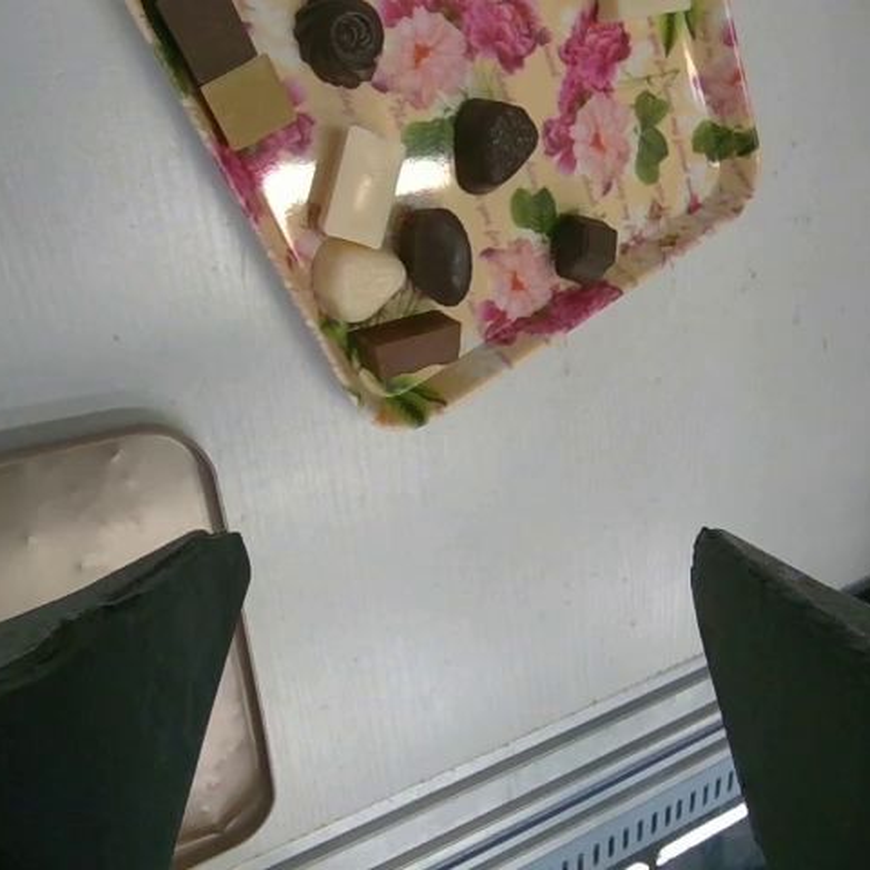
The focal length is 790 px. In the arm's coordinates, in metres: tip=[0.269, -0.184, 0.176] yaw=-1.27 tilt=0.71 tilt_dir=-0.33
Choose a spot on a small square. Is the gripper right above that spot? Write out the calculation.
Small square: at (247, 98)
Where the gripper would land: (267, 367)
Offset right in the picture ≈ -0.005 m
Offset up in the picture ≈ 0.089 m
Picture right, in the arm's axes = (cos(yaw), sin(yaw)) = (cos(-1.27), sin(-1.27)) = (0.296, -0.955)
Picture up, in the arm's axes = (-sin(yaw), cos(yaw)) = (0.955, 0.296)
Move = offset right × picture right + offset up × picture up = -0.005 × (0.296, -0.955) + 0.089 × (0.955, 0.296) = (0.084, 0.031) m
Goal = tip + move = (0.269, -0.184) + (0.084, 0.031) = (0.353, -0.153) m
Length of the move = √(0.084² + 0.031²) = 0.090 m
Lined up (within 0.02 m)? 0.090 ≥ 0.02, so no
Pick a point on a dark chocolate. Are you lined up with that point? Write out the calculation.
Dark chocolate: at (434, 240)
Where the gripper would land: (267, 367)
Offset right in the picture ≈ 0.057 m
Offset up in the picture ≈ 0.045 m
Picture right, in the arm's axes = (cos(yaw), sin(yaw)) = (cos(-1.27), sin(-1.27)) = (0.296, -0.955)
Picture up, in the arm's axes = (-sin(yaw), cos(yaw)) = (0.955, 0.296)
Move = offset right × picture right + offset up × picture up = 0.057 × (0.296, -0.955) + 0.045 × (0.955, 0.296) = (0.060, -0.041) m
Goal = tip + move = (0.269, -0.184) + (0.060, -0.041) = (0.329, -0.225) m
Length of the move = √(0.060² + (-0.041)²) = 0.073 m
Lined up (within 0.02 m)? 0.073 ≥ 0.02, so no
